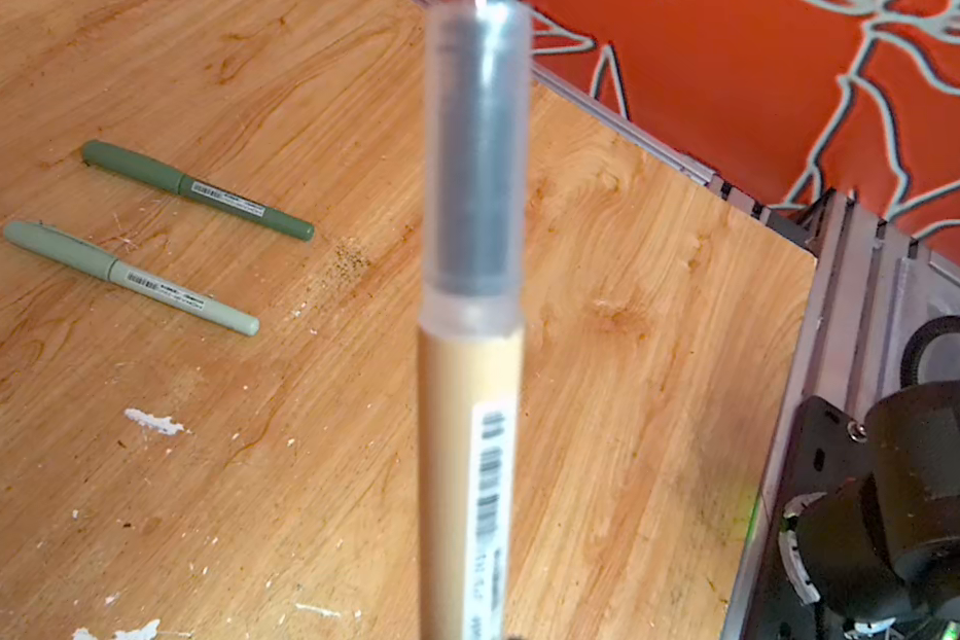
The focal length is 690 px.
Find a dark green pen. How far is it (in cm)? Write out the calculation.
Pixel: (114, 158)
Edge pixels: (82, 147), (314, 230)
Apparent size = sqrt((314 - 82)^2 + (230 - 147)^2) = 246 px
Real size ≈ 14.1 cm
Depth = focal length * real size / apparent size = 690 * 14.1 / 246 = 39.5 cm
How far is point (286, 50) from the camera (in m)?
0.50
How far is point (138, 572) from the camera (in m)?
0.30
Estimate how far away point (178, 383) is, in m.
0.35
